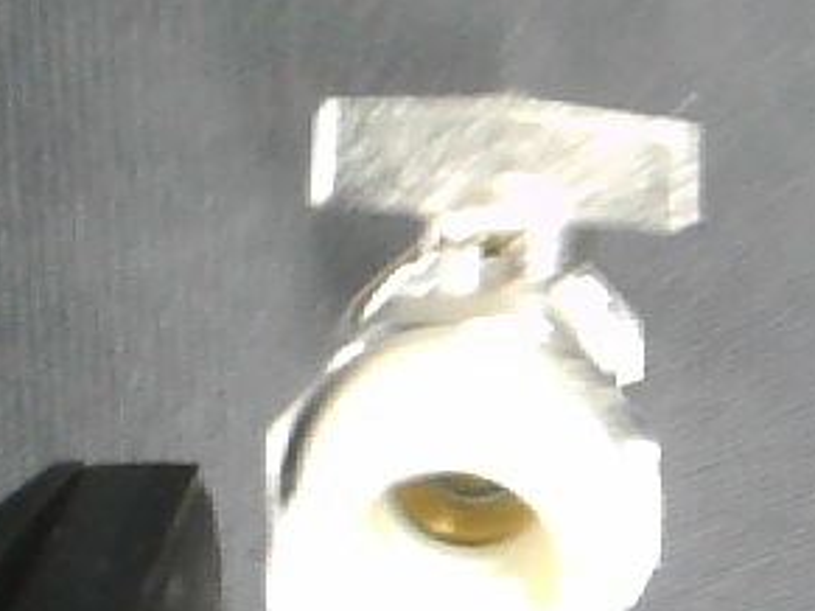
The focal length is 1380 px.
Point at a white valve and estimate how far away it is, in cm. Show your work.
Position in the image: (466, 486)
Edge pixels: (288, 409), (655, 449)
Size in the image = √((655 - 288)² + (449 - 409)²) = 369 px
Actual size ≈ 4.0 cm
Distance from the camera = focal length × actual size / size in the image = 1380 × 4.0 / 369 = 15.0 cm
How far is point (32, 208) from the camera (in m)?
0.225
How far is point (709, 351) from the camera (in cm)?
22.6
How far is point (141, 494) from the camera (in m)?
0.100
